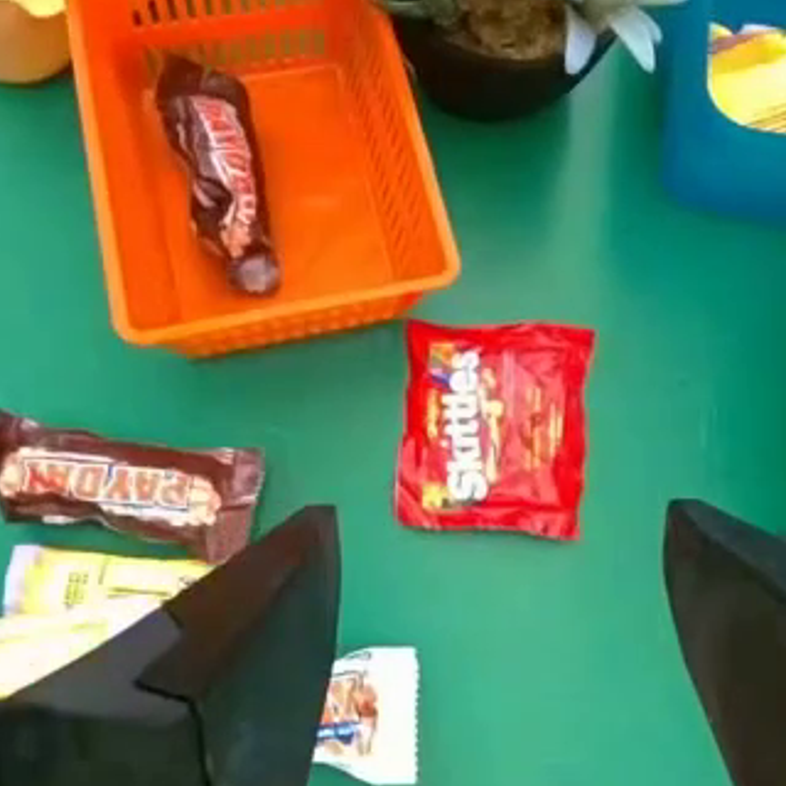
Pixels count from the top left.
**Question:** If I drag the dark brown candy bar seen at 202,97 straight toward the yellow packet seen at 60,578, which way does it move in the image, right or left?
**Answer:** left

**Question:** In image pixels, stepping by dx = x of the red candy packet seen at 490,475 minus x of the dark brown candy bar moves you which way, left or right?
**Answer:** right

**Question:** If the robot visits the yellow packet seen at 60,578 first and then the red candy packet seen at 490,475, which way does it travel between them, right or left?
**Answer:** right

